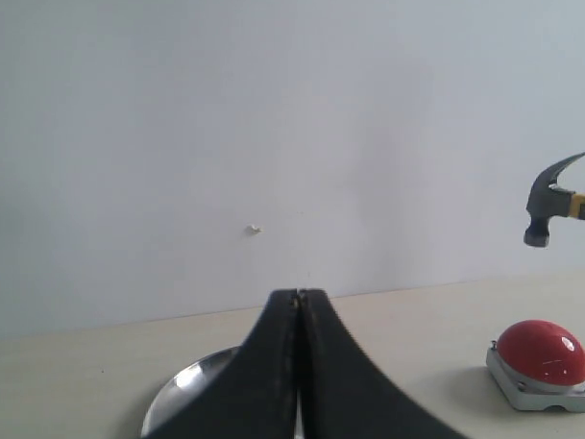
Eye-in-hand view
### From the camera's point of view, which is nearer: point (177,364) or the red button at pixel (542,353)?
red button at pixel (542,353)

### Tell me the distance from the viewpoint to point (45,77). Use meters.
0.566

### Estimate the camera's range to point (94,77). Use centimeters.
57.9

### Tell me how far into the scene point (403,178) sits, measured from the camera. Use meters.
0.738

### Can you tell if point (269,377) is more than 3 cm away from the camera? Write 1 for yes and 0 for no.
1

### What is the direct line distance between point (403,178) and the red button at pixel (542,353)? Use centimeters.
32.2

